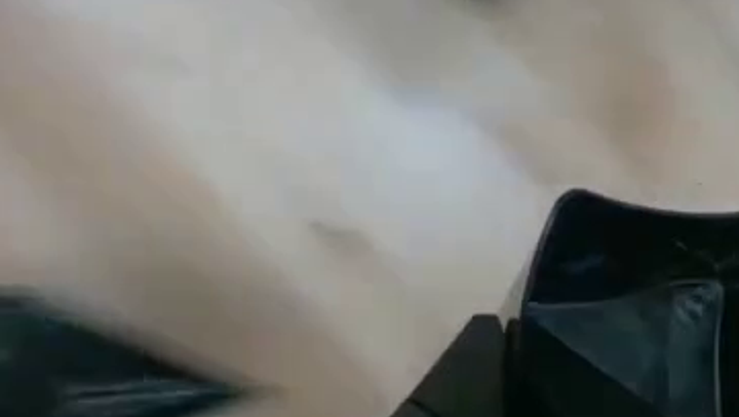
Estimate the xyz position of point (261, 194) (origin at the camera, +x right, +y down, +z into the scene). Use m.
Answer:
(-0.029, -0.004, 0.191)

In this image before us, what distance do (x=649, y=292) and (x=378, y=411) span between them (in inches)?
3.72

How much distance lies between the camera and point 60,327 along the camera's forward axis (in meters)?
0.176

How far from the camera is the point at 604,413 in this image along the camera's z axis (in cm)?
6.9

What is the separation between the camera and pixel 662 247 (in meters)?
0.113

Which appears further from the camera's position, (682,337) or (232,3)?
(232,3)

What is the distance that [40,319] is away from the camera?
0.177 m

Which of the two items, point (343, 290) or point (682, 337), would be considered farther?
point (343, 290)

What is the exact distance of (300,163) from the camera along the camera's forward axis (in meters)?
0.193

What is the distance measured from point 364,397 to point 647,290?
3.75 inches

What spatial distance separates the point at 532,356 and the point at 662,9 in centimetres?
15.5

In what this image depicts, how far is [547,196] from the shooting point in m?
0.192

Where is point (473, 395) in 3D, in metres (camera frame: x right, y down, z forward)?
(0.012, 0.021, 0.075)

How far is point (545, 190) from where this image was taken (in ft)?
0.631

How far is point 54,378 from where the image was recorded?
0.172 m

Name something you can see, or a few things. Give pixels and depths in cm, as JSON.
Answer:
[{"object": "square plate", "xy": [731, 339], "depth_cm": 11.3}]

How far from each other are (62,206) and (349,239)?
7.8 cm
